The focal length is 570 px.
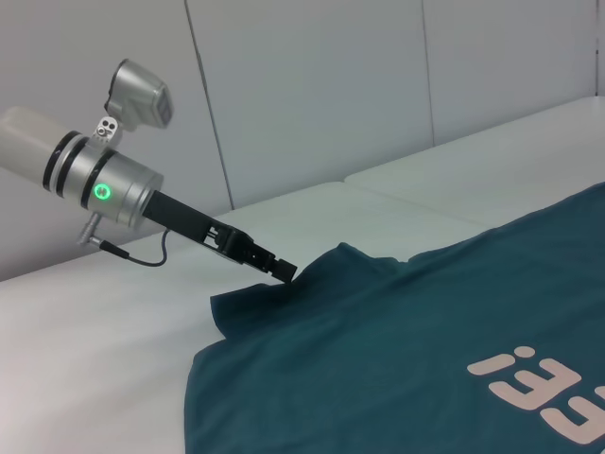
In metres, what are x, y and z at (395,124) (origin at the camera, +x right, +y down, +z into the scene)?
(0.151, -0.181, 0.987)

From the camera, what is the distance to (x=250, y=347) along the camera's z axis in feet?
1.55

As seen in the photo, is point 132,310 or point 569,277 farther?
point 132,310

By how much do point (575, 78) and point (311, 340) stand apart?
93.0 cm

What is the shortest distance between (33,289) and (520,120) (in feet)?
2.85

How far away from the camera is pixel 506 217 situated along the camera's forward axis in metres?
0.66

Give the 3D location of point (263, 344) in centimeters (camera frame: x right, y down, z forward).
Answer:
(-3.7, 9.5, 47.3)

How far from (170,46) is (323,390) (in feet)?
1.85

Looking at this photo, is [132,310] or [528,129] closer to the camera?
[132,310]

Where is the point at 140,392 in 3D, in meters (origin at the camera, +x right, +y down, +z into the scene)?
(-0.132, 0.129, 0.456)

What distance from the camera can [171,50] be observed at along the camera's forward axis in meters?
0.79

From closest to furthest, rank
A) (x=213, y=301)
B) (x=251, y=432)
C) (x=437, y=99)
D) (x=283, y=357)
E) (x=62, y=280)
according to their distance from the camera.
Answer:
(x=251, y=432) → (x=283, y=357) → (x=213, y=301) → (x=62, y=280) → (x=437, y=99)

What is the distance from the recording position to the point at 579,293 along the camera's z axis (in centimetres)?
47.0

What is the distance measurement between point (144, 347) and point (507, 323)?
314 millimetres

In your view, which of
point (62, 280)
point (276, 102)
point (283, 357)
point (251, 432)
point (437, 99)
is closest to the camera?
point (251, 432)

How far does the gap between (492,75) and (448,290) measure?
66.8 cm

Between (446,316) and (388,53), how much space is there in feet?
1.96

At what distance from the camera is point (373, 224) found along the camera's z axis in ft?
2.34

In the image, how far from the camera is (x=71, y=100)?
752 mm

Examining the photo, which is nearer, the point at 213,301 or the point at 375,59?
the point at 213,301

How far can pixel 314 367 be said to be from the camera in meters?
0.43

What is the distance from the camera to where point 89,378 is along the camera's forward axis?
1.599 feet

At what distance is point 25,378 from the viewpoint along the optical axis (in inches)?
19.85
